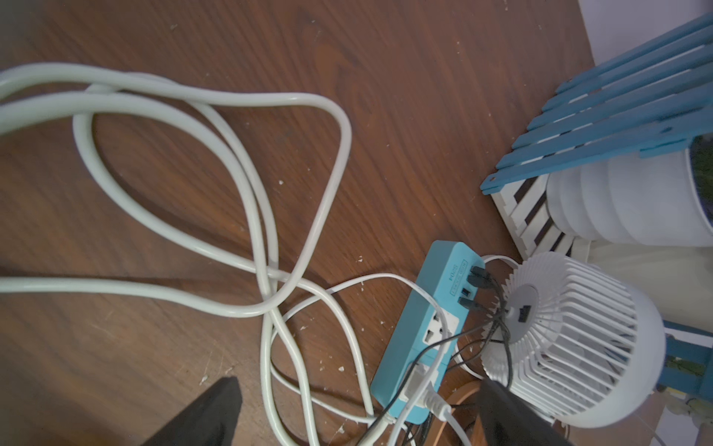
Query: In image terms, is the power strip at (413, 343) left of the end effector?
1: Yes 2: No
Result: 2
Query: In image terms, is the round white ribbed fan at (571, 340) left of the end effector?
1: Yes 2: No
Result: 2
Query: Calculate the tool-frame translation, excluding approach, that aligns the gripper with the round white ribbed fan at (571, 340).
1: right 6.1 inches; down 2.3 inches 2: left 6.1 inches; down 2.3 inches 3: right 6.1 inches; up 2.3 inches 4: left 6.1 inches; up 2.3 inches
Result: 1
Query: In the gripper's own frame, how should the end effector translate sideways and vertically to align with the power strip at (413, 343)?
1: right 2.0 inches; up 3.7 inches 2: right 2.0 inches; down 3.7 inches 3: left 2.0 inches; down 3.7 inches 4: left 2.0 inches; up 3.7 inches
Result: 2
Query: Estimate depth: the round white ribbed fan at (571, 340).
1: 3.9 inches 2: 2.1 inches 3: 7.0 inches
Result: 3
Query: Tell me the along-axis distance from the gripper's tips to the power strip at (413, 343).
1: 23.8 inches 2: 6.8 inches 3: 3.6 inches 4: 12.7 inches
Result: 3
